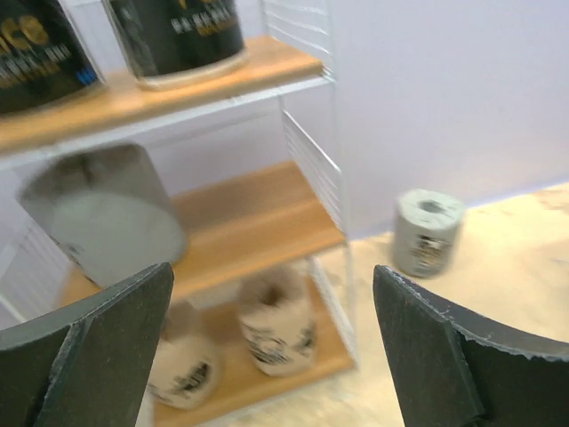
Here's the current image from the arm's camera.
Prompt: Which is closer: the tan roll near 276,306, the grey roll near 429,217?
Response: tan roll

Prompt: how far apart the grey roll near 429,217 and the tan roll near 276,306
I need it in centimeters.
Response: 28.1

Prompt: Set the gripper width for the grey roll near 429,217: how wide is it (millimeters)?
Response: 97

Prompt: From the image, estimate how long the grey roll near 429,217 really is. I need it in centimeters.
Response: 14.5

